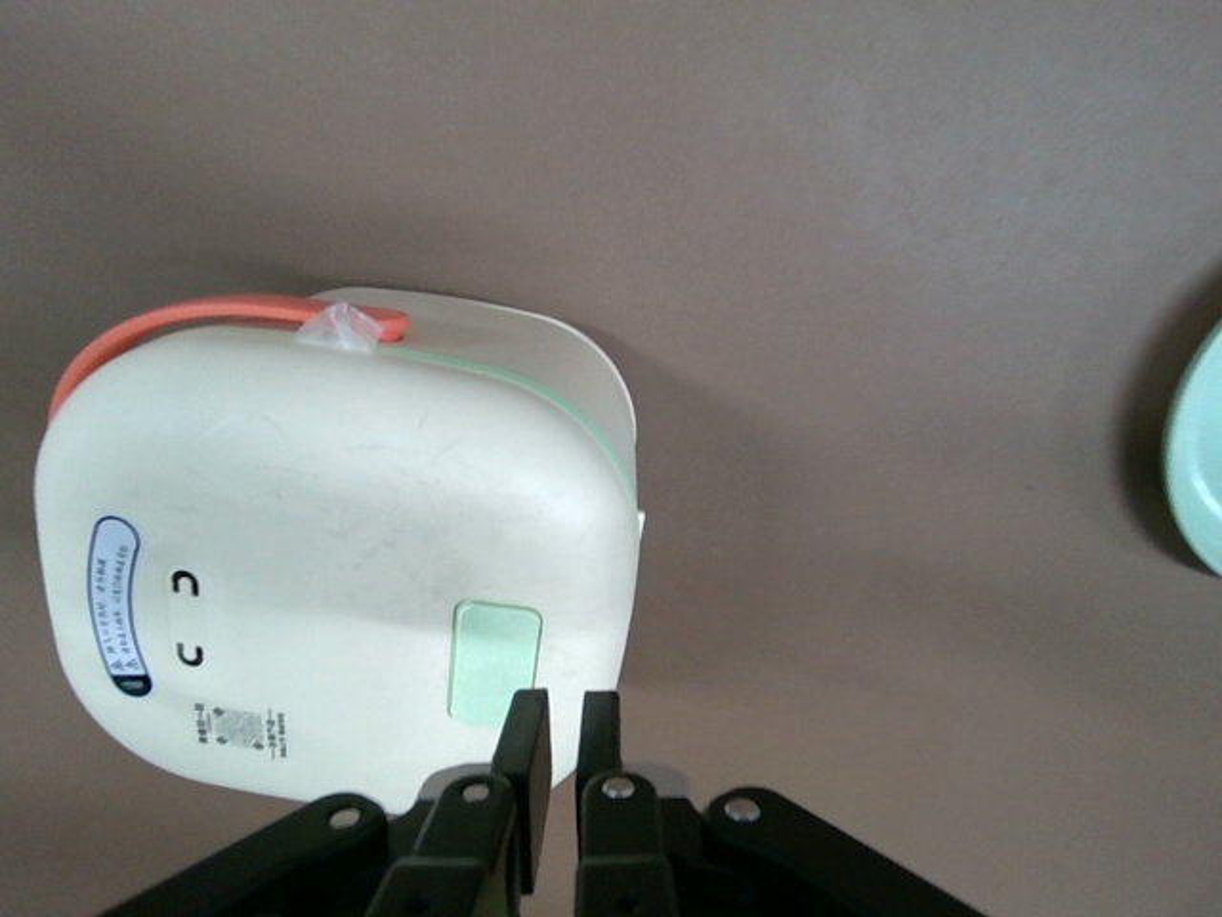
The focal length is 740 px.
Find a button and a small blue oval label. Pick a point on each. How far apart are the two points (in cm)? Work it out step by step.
Button: at (495, 660), depth ~ 22.0 cm
Small blue oval label: at (115, 597), depth ~ 21.8 cm
Difference in the image plane ~ 11.5 cm
Depth difference = 22.0 - 21.8 = 0.2 cm
Distance = sqrt(difference in the image plane**2 + depth difference**2) = sqrt(11.5**2 + 0.2**2) = 11.5 cm
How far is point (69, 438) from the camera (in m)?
0.204
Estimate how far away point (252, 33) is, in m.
0.328
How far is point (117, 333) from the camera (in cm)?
23.4
